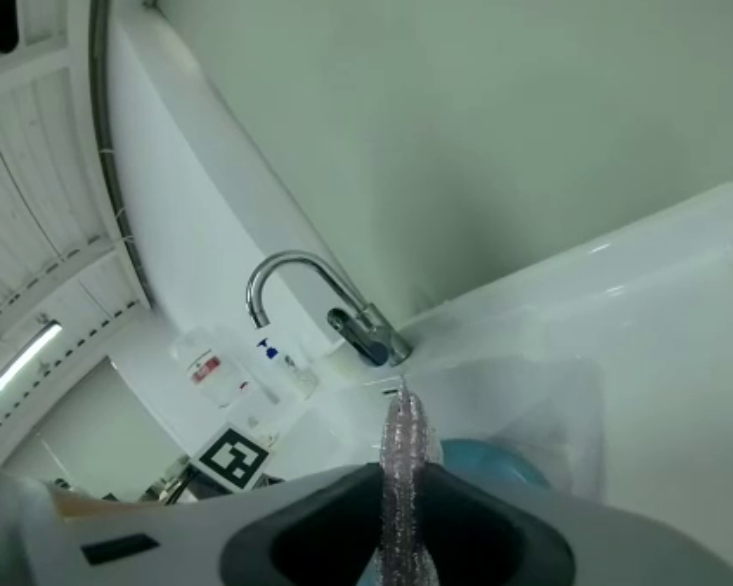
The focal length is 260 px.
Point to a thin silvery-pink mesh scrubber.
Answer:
[404, 522]

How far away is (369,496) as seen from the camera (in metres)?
0.08

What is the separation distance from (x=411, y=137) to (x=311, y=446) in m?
0.67

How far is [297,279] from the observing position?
0.68 m

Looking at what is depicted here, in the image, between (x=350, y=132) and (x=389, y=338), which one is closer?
(x=389, y=338)

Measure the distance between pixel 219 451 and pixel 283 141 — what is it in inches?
27.45

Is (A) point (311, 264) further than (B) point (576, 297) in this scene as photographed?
Yes

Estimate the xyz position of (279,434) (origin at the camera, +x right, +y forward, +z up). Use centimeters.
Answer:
(-21.2, 55.6, -32.3)

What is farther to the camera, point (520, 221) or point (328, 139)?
point (328, 139)

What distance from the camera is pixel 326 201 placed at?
0.66 meters

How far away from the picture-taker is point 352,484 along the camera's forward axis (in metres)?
0.08

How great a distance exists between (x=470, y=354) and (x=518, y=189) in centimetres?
28.0

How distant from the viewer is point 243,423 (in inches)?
50.75

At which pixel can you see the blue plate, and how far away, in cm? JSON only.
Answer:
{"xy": [486, 463], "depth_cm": 24.8}

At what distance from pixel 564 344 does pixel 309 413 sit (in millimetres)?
555

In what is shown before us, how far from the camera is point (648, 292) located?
17.7 centimetres

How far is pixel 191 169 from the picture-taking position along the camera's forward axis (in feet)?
2.25

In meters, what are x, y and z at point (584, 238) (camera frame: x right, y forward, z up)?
(0.333, 0.327, 0.097)

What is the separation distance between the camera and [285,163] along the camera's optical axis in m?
0.68
